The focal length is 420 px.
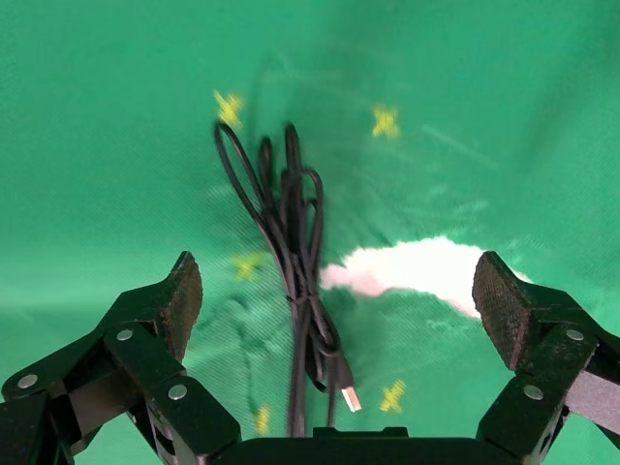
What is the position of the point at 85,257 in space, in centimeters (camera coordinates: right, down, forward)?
(-10.3, 1.1, 19.2)

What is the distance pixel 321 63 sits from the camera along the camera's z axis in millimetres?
185

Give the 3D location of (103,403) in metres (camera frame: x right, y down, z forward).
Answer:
(-0.048, 0.039, 0.096)

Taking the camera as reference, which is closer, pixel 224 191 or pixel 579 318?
pixel 579 318

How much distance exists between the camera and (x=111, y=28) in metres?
0.183

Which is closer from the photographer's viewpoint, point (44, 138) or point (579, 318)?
point (579, 318)

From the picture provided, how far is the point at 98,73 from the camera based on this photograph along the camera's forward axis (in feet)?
0.605

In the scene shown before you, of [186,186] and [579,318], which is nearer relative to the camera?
[579,318]

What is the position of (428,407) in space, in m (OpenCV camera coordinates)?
(0.056, 0.083, 0.199)

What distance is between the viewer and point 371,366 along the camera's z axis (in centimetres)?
19.7

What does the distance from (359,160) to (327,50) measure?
0.049 metres

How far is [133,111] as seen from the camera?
7.33 inches

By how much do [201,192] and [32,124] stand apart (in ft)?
0.265

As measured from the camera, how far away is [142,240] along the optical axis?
0.191m

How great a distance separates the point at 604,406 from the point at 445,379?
0.350 feet

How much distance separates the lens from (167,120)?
0.187 meters

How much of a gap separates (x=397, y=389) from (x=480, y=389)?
0.130 ft

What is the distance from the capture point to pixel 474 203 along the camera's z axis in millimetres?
191

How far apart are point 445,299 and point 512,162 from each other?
2.72 inches

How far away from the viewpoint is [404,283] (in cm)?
19.3

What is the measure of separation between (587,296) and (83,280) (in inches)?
9.17
